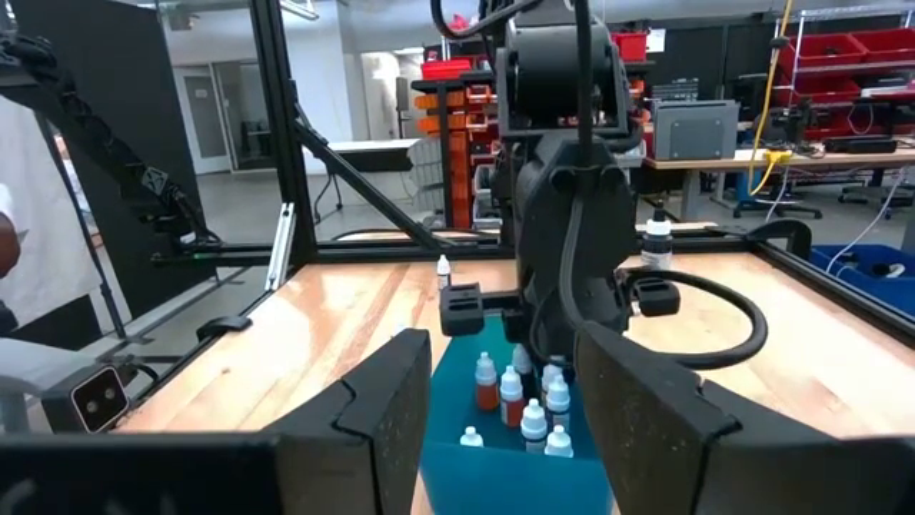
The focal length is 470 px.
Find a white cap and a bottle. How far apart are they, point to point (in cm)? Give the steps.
White cap: pixel (558, 441), depth: about 32.3 cm
Bottle: pixel (488, 388), depth: about 39.0 cm
Difference across the image: about 4.9 cm
Depth difference = 39.0 - 32.3 = 6.7 cm
Total distance = sqrt(difference across the image^2 + depth difference^2) = sqrt(4.9^2 + 6.7^2) = 8.3 cm
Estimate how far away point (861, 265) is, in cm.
288.2
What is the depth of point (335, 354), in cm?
51.6
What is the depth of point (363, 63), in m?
4.560
